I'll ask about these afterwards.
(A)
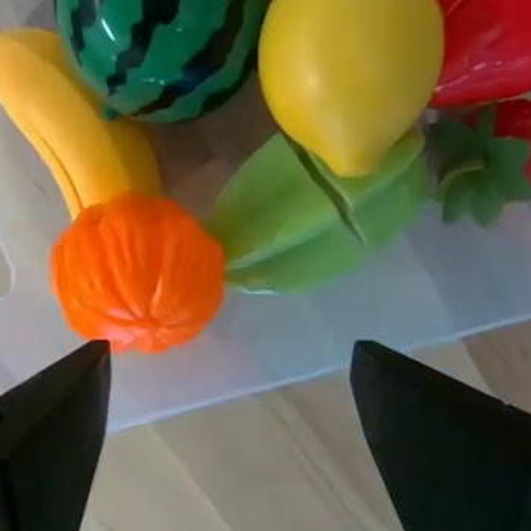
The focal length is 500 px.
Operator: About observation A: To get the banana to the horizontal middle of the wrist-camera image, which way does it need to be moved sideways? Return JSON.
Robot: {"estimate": "right"}
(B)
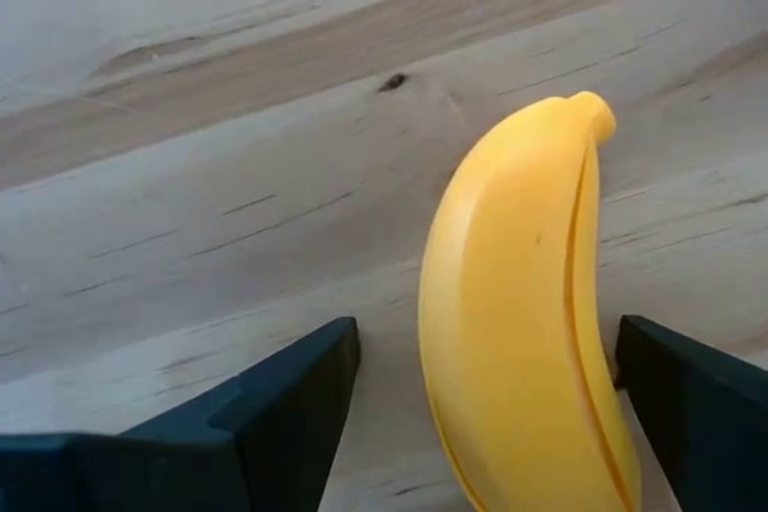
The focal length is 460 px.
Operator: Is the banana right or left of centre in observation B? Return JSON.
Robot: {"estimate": "right"}
